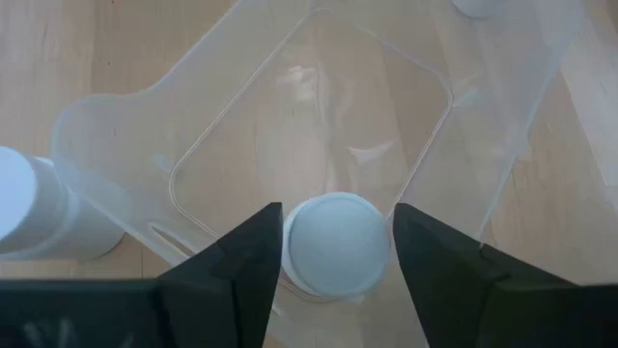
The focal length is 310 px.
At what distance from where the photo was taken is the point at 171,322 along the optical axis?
0.038 m

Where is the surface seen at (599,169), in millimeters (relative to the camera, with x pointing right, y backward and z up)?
(204, -218, 3)

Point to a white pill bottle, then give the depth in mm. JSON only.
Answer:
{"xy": [336, 241], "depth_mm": 108}

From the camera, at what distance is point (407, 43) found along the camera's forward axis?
0.227 m

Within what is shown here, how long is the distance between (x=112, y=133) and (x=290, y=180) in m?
0.106

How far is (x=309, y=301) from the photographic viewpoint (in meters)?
0.169

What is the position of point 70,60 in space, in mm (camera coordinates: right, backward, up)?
(-144, -189, 69)

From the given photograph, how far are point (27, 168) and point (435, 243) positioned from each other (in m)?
0.132

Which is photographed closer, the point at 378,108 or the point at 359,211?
the point at 359,211

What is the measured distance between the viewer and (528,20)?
0.250 meters

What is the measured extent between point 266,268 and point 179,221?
0.330 feet

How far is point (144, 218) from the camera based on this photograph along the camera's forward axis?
0.169m

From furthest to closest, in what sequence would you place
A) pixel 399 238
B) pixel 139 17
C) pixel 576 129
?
pixel 576 129, pixel 139 17, pixel 399 238

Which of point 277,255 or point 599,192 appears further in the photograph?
point 599,192

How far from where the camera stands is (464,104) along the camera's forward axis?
0.219 m

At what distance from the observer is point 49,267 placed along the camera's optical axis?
0.513 ft

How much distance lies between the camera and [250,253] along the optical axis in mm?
72

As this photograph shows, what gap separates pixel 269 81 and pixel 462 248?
0.163 meters
